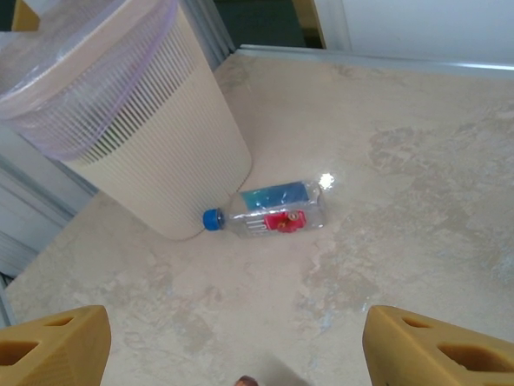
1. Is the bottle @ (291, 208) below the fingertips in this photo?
No.
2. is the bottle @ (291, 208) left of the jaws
No
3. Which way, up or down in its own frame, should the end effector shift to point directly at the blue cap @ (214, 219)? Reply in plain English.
In the gripper frame, pointing straight at the blue cap @ (214, 219) requires the gripper to move down.
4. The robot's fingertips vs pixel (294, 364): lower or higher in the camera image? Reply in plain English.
The robot's fingertips are higher in the camera image.
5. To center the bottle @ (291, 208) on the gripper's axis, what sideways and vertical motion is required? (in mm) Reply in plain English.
The sideways and vertical offset from the gripper's axis to the bottle @ (291, 208) is 66mm to the right and 129mm down.
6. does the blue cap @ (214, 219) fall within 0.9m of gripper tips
Yes
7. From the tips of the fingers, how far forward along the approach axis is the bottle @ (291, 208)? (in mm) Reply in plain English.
The remaining forward travel before the fingers are even with the bottle @ (291, 208) is 304mm.
